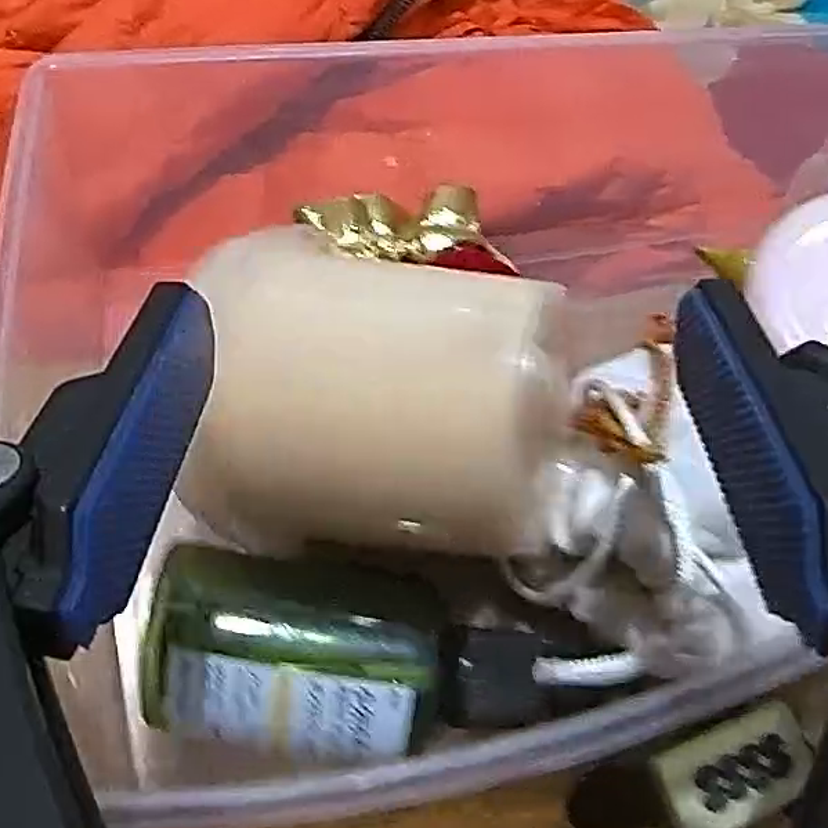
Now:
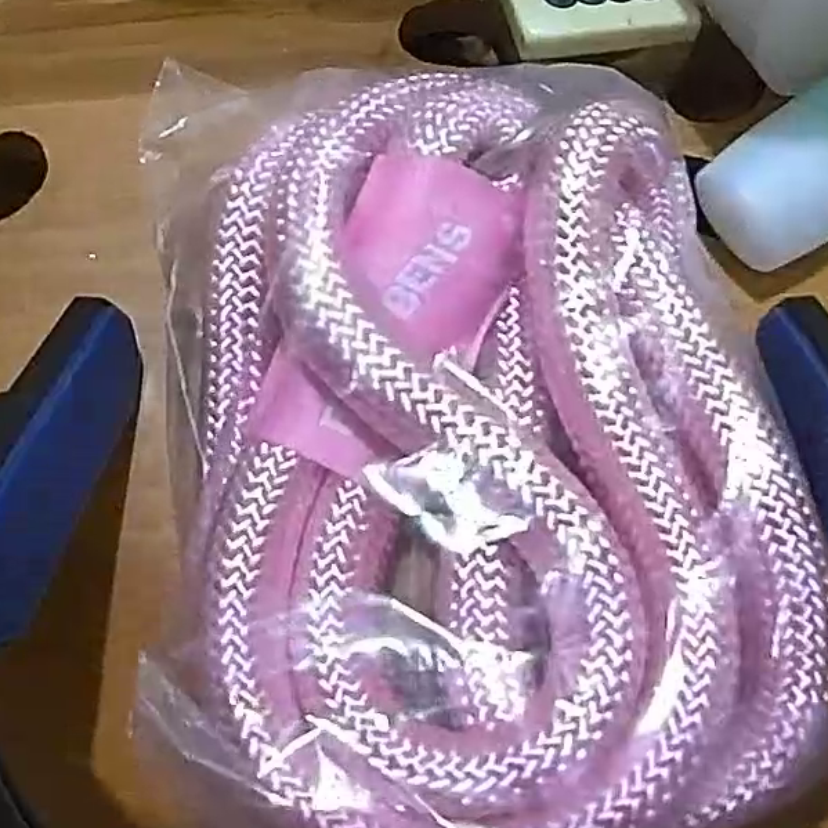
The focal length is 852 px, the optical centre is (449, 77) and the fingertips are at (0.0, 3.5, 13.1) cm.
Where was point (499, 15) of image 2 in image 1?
[658, 801]
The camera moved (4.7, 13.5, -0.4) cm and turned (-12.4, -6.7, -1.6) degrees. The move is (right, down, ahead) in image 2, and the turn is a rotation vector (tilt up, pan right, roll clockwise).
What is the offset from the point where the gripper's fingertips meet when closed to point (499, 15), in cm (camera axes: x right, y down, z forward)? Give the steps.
Same point in image 1: (658, 801)
Lens distortion: too large to triangulate
Estimated depth: about 15.5 cm
Right of the camera = (x - centre x) * depth / focal length = (499 - 449) * 15.5 / 852 = 0.9 cm
Down from the camera = (y - centre y) * depth / focal length = (15 - 77) * 15.5 / 852 = -1.1 cm
From the fingertips = (right, down, depth) - fingertips = (0.9, -1.1, 15.5) - (0.0, 3.5, 13.1) = (0.9, -4.6, 2.4) cm
Between the fingers? no
